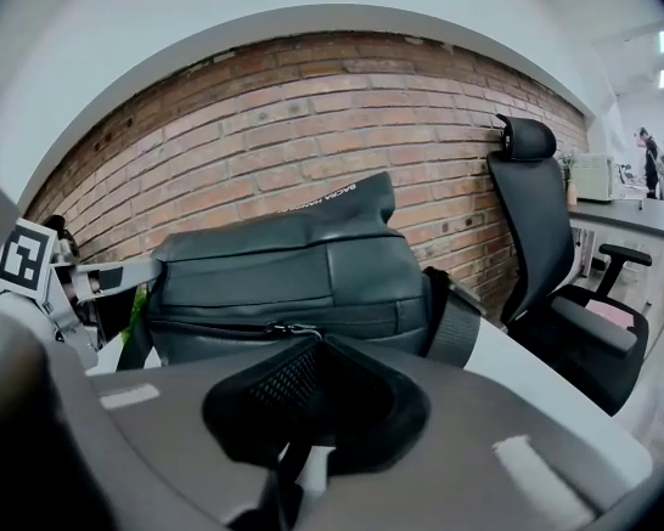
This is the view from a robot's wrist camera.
Now determine: the spot at (292, 280) or the spot at (220, 210), which is farther from the camera? Tell me briefly.
=> The spot at (220, 210) sits farther back.
Work out which of the bag @ (291, 267) and the spot at (180, 203) is closer to the camera. Tell me briefly.
=> That would be the bag @ (291, 267).
distance camera the spot at (382, 311)
Roughly is fine. Tell me briefly.
=> Depth: 0.10 m.
